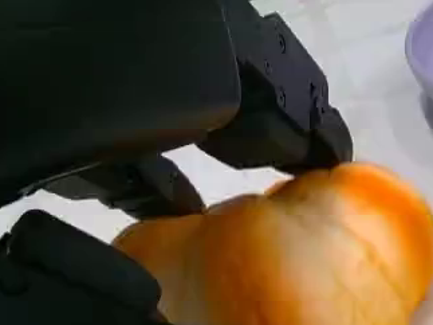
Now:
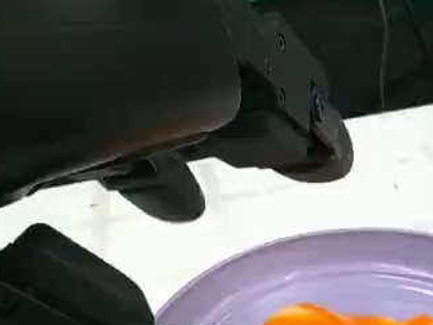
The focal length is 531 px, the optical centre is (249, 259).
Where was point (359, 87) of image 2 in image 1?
out of view
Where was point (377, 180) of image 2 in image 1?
out of view
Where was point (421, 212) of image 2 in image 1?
out of view
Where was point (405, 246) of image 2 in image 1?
out of view
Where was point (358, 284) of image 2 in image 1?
out of view
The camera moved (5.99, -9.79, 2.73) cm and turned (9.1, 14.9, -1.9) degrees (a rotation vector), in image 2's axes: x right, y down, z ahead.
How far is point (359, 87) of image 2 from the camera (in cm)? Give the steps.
Match in image 1: out of view, so can't triangulate
Depth ≈ 72.2 cm
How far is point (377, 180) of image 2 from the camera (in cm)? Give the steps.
Match in image 1: out of view, so can't triangulate
Depth ≈ 40.7 cm
